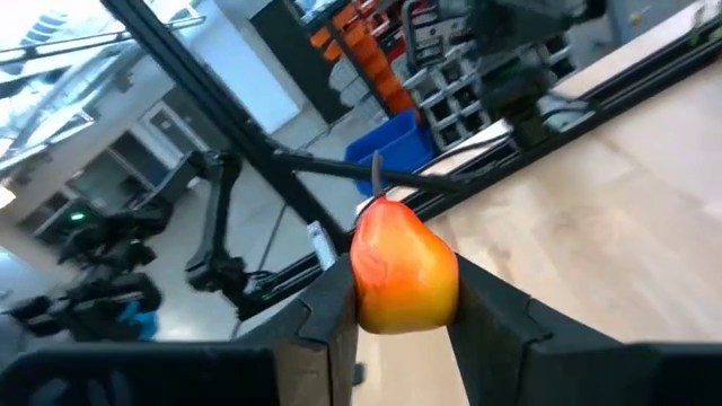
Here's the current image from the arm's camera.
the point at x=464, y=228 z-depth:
0.540 m
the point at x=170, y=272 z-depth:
4.413 m
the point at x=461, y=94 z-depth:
2.114 m
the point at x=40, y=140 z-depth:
4.516 m
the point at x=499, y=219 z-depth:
0.510 m
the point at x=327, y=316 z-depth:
0.067 m
